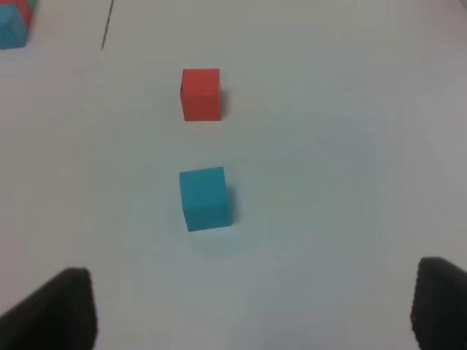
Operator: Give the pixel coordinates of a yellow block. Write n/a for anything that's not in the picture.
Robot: n/a
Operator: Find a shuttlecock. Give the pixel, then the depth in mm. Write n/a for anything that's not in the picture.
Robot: n/a
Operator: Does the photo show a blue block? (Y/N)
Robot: Y.
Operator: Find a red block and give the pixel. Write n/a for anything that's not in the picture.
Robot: [201, 94]
